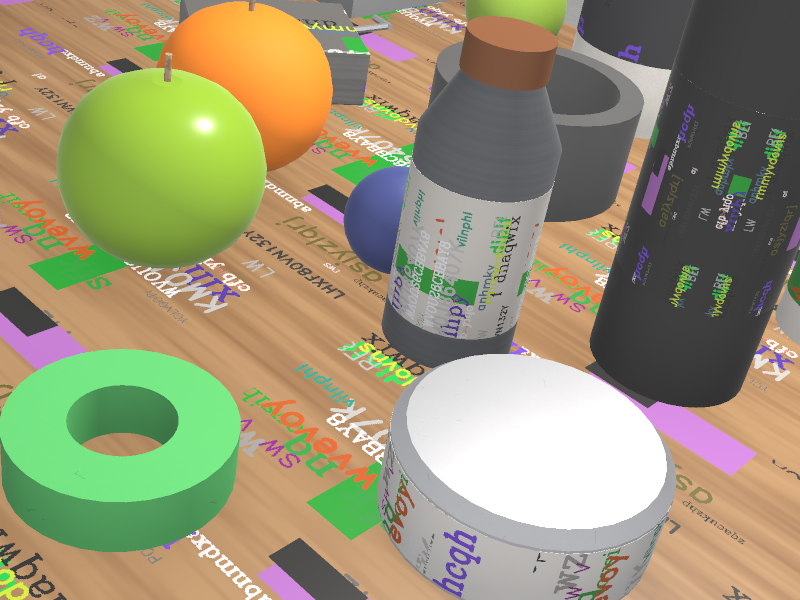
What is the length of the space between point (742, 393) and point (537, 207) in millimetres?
115

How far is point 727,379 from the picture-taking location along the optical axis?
0.412 m

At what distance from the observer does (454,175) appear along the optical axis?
0.369 metres

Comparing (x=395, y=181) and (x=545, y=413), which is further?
(x=395, y=181)

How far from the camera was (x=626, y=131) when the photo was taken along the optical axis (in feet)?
1.672

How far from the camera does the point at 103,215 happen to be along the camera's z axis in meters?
0.398

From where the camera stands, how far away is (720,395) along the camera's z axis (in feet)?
1.364

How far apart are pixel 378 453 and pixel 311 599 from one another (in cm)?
6.6

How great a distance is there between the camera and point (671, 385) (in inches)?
16.13

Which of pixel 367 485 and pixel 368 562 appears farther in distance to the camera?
pixel 367 485

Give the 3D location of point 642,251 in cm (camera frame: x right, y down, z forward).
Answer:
(8.5, -1.7, 39.7)

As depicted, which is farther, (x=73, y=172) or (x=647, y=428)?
(x=73, y=172)

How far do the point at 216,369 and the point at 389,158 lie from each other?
0.189 m

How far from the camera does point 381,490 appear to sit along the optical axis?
33.6cm

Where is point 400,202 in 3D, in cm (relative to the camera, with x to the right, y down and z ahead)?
(0.0, -3.7, 43.1)

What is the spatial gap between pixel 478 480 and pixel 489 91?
127 mm

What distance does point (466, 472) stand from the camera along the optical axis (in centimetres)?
31.3

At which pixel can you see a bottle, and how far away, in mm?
(475, 198), 371 mm
